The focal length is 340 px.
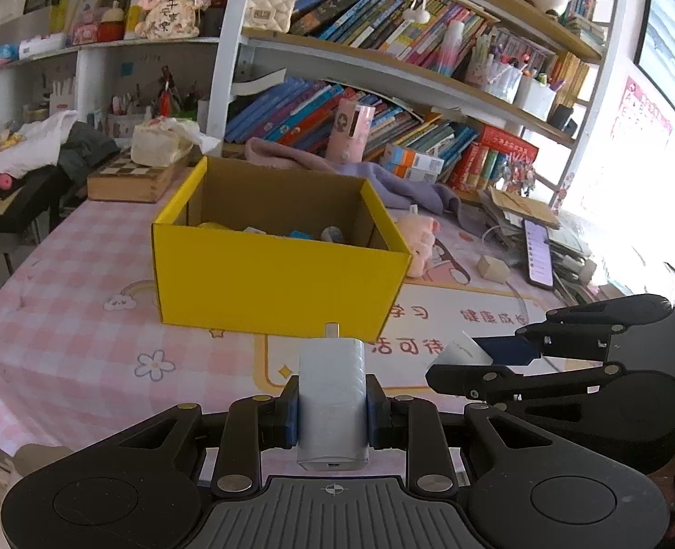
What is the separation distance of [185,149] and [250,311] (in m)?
0.411

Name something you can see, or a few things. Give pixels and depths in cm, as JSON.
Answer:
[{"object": "pale grey charger plug", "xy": [333, 374], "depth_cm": 11.3}, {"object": "phone", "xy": [538, 255], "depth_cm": 63.9}, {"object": "chessboard box", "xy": [129, 177], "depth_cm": 48.9}, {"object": "yellow cardboard box", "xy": [280, 282], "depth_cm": 30.6}, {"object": "pink checked tablecloth", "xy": [83, 314], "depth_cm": 29.3}]

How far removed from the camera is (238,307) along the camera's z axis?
316 mm

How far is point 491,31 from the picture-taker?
0.650 m

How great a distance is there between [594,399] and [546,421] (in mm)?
23

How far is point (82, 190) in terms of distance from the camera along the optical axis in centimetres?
57.1

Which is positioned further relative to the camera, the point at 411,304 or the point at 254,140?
the point at 254,140

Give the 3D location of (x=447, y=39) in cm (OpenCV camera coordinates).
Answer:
(25.5, -56.0, 63.7)

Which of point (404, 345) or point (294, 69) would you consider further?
point (294, 69)

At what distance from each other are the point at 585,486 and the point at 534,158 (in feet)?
3.516

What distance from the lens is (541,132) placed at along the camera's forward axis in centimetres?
82.0

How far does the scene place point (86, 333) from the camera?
0.276m

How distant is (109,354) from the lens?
26.7cm

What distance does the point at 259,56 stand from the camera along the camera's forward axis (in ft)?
2.625

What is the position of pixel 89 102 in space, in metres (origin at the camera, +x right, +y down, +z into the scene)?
(-0.660, -0.481, 0.651)

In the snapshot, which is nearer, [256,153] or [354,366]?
[354,366]

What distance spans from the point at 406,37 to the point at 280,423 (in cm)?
84.9

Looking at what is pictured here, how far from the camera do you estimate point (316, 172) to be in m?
0.460
